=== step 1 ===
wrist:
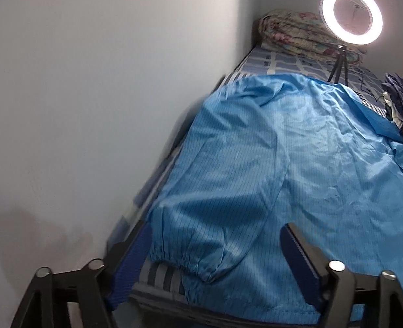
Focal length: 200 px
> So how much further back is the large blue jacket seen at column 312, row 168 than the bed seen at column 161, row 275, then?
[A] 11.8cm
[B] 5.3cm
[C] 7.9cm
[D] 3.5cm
A
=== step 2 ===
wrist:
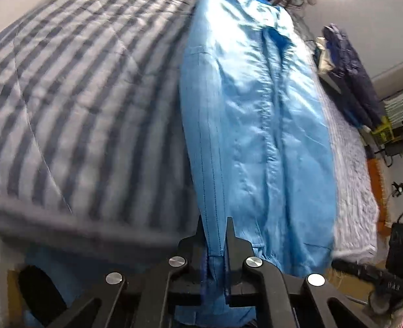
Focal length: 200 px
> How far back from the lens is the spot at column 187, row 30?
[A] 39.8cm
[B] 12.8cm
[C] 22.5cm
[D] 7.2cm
C
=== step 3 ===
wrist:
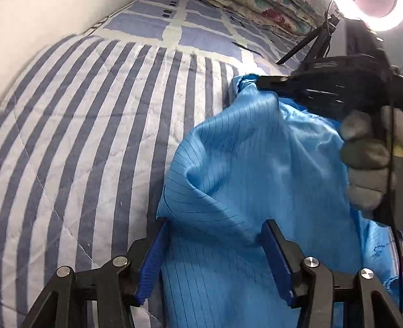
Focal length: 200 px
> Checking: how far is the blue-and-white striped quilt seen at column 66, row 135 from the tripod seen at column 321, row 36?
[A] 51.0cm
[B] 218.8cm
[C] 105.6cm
A
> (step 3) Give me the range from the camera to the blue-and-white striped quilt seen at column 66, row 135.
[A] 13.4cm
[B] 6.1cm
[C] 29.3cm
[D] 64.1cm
A
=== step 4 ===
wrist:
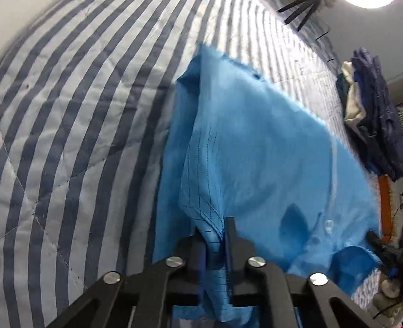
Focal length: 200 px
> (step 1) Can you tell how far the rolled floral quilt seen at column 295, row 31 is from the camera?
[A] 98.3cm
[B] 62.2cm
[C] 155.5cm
A
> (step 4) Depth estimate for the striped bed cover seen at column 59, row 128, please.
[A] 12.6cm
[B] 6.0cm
A
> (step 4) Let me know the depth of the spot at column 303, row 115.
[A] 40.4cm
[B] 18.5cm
B
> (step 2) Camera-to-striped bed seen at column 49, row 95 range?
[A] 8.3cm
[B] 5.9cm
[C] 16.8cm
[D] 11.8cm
D
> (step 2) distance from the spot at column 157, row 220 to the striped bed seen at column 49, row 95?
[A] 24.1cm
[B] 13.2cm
B
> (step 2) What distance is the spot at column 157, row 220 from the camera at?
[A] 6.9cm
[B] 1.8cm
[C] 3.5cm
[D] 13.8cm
D
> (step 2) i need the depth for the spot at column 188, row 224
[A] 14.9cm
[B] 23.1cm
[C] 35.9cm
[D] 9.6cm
A
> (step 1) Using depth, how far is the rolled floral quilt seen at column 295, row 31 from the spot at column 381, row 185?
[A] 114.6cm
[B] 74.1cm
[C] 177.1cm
A
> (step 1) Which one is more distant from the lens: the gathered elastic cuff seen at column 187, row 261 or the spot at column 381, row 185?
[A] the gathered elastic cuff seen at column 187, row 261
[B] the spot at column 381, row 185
B
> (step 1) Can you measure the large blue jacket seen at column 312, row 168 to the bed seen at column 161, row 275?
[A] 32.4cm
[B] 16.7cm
A
